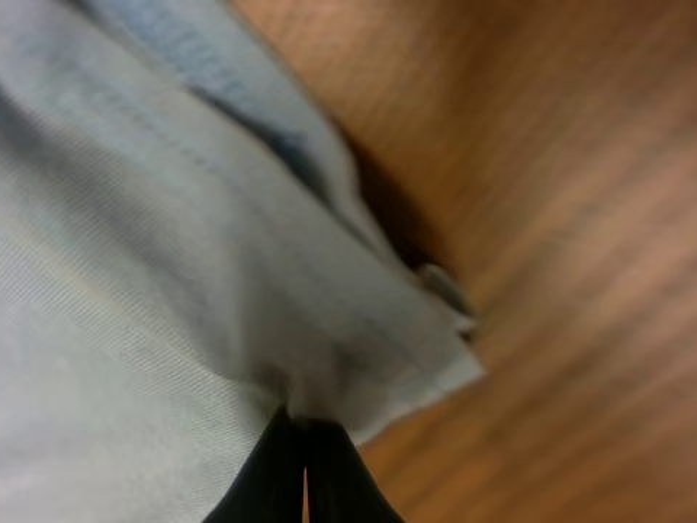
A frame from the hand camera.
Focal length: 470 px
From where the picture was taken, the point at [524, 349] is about 4.1 inches away.
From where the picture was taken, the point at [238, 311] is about 4.1 inches away.
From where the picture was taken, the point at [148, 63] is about 3.2 inches away.
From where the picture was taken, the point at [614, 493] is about 4.8 inches away.
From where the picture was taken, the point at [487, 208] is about 3.5 inches away.
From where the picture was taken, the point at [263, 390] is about 4.5 inches away.
